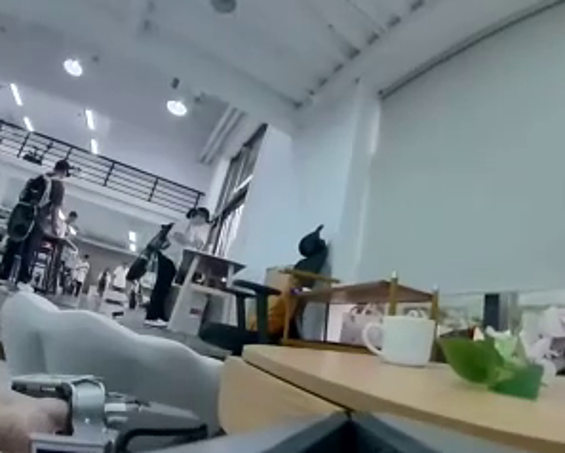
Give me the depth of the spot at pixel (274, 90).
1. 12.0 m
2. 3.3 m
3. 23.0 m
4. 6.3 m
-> 2.
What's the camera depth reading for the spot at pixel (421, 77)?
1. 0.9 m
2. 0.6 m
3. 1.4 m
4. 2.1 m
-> 4.
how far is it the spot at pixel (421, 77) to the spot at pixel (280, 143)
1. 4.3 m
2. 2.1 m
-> 2.
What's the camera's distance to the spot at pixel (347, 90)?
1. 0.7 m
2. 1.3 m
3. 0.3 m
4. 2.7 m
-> 4.
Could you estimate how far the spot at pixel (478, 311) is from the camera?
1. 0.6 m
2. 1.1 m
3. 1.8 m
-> 2.
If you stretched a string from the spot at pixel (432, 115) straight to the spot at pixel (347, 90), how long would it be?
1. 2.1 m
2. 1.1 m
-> 2.
